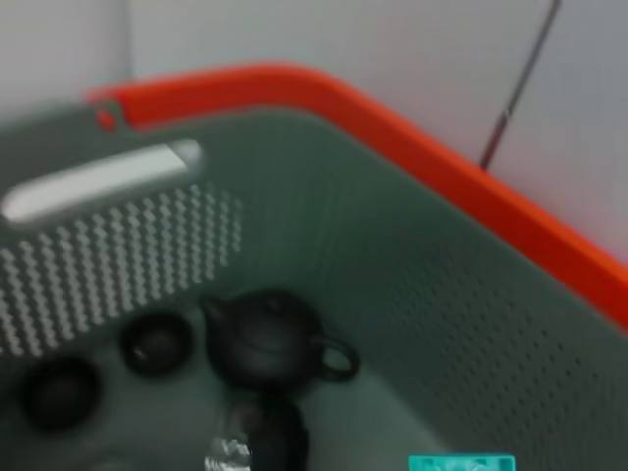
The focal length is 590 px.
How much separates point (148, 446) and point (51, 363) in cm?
8.2

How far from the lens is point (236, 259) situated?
440mm

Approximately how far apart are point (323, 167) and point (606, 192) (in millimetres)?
162

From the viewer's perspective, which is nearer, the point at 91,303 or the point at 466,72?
the point at 466,72

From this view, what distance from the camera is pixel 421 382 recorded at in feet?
1.29

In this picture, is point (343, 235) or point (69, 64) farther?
point (69, 64)

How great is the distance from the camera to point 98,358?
0.40 metres

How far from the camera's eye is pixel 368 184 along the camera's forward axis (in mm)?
356

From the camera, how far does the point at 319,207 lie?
1.295ft

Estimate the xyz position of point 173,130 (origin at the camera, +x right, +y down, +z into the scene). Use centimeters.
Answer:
(-8.2, -6.0, 33.2)

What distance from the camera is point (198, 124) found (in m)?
0.34

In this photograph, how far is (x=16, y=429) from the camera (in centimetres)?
35.9

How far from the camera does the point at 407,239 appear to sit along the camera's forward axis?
0.35m

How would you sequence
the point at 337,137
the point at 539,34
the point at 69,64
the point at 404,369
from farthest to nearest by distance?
1. the point at 69,64
2. the point at 404,369
3. the point at 337,137
4. the point at 539,34

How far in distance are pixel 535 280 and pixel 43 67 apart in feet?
1.68

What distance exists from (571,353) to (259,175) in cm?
21.2

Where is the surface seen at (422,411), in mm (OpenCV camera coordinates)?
(69, 118, 404)

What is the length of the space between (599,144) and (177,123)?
0.22m

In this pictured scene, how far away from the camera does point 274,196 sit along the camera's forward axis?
402 millimetres

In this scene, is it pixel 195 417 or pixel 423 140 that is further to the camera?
pixel 195 417

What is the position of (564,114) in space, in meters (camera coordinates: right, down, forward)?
(0.118, -0.060, 0.289)

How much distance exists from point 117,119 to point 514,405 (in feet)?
0.88

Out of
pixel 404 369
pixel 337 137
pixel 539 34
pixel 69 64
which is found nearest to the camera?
pixel 539 34
